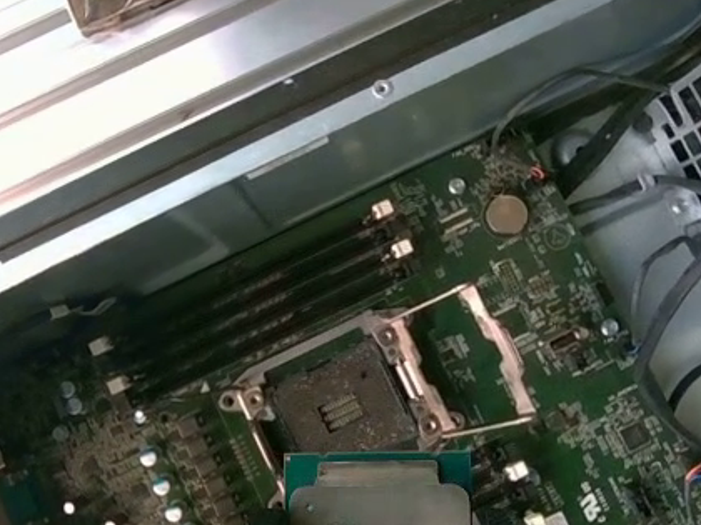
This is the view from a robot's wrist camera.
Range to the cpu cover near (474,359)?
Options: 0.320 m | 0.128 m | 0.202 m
0.320 m
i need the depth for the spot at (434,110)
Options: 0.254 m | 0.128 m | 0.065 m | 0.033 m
0.254 m
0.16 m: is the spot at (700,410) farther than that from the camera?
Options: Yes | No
Yes
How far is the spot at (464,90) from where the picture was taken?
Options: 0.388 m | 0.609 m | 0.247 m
0.247 m
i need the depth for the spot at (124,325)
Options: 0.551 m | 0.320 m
0.320 m
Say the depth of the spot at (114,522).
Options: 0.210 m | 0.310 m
0.310 m
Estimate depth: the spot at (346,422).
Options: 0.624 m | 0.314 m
0.314 m
